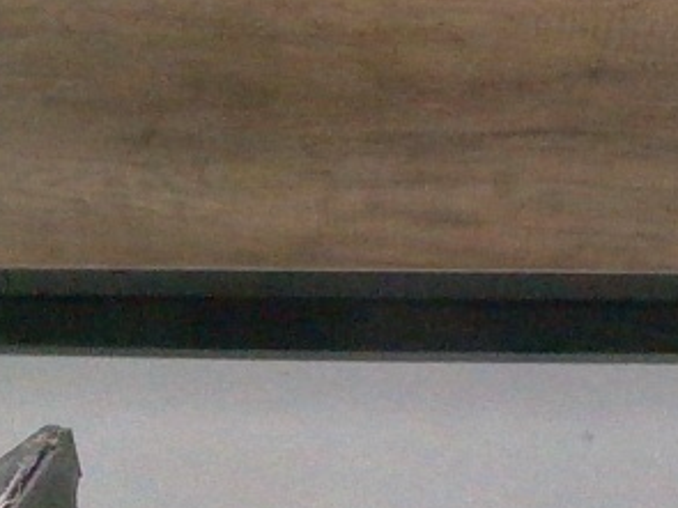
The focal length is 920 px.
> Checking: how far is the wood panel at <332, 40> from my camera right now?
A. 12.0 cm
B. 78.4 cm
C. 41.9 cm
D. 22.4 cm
B. 78.4 cm
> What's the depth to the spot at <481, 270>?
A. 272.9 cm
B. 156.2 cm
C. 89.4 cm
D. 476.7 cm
C. 89.4 cm
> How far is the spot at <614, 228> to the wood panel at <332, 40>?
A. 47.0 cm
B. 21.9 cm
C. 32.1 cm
C. 32.1 cm
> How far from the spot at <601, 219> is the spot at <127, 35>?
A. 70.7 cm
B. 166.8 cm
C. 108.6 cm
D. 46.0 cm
D. 46.0 cm
